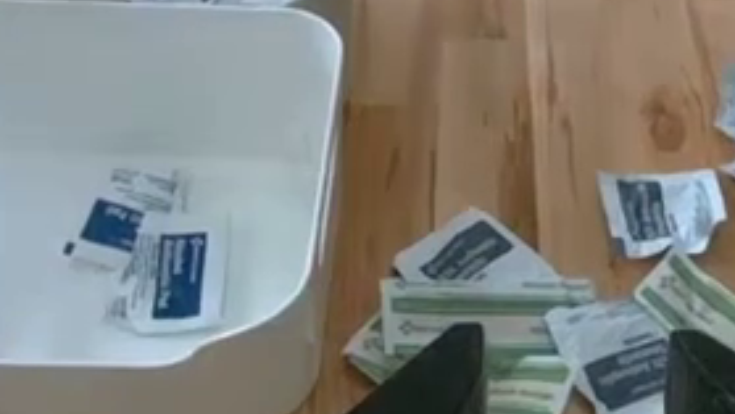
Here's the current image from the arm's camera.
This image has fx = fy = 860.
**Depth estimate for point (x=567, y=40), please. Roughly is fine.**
43 centimetres

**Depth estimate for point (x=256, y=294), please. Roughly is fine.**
34 centimetres

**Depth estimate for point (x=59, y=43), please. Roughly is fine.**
35 centimetres

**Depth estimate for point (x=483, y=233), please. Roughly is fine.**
36 centimetres

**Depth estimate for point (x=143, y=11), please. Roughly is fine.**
33 centimetres

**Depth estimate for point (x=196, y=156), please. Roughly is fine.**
38 centimetres

